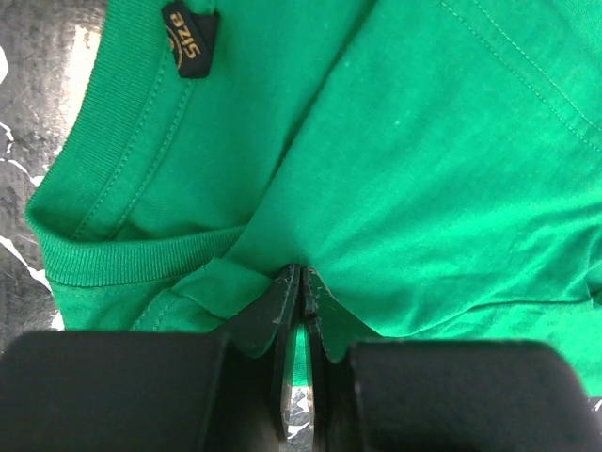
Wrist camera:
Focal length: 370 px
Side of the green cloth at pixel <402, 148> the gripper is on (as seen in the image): left
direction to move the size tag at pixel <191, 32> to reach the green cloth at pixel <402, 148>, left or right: right
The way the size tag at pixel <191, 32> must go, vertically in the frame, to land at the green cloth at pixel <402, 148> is down.
